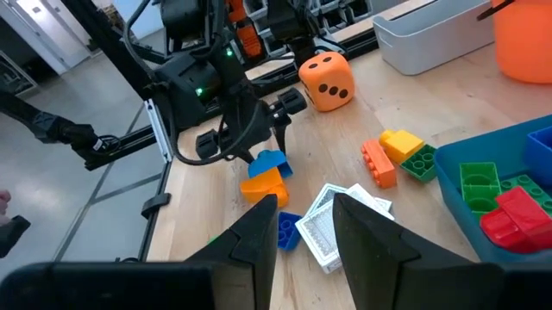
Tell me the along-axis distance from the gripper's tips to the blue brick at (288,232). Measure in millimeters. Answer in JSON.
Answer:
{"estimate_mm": 196}
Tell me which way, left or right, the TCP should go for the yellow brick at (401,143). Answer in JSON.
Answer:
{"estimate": "right"}
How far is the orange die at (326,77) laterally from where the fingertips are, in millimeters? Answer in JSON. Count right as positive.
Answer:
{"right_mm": 73}
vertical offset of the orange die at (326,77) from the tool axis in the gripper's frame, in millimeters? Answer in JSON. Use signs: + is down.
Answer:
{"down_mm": -15}
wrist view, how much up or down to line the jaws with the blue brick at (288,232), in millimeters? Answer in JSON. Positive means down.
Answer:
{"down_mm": 155}
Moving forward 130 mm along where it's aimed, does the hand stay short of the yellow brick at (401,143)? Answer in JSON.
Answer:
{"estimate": true}
